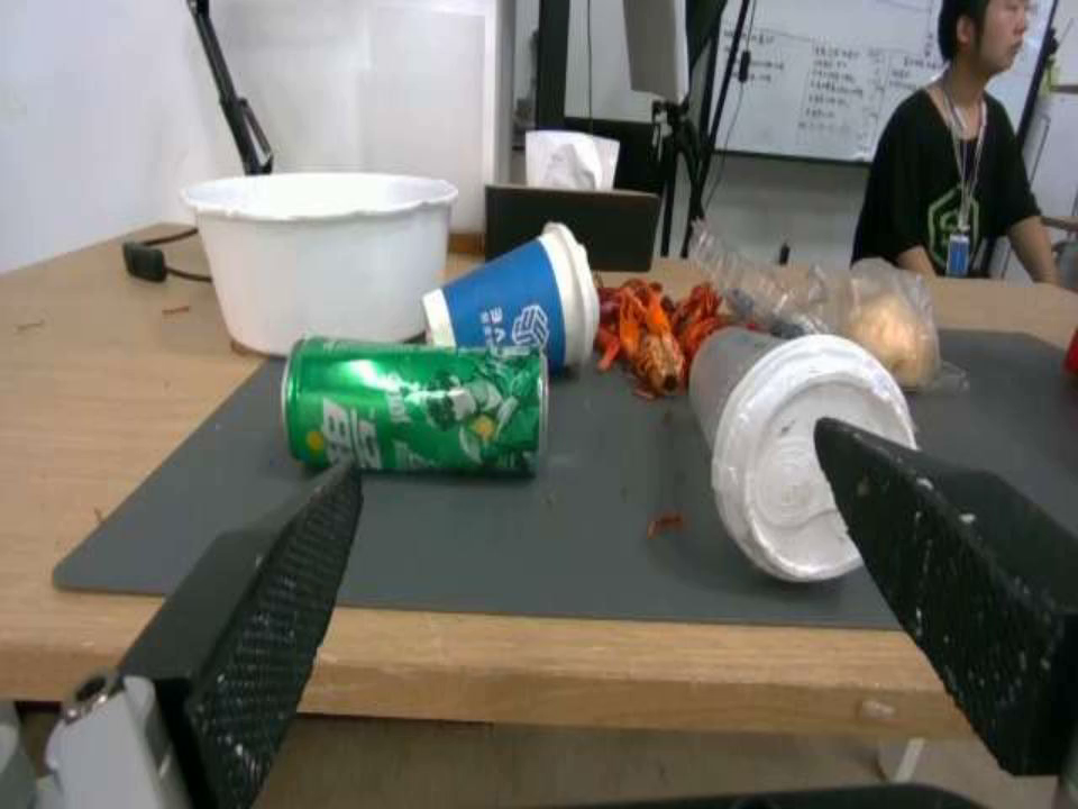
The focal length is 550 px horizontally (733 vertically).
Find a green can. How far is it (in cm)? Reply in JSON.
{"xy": [399, 408], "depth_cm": 29.0}
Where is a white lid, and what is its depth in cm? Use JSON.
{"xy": [773, 492], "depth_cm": 23.8}
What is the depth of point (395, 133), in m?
0.744
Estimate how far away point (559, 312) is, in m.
0.398
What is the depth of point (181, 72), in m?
0.742
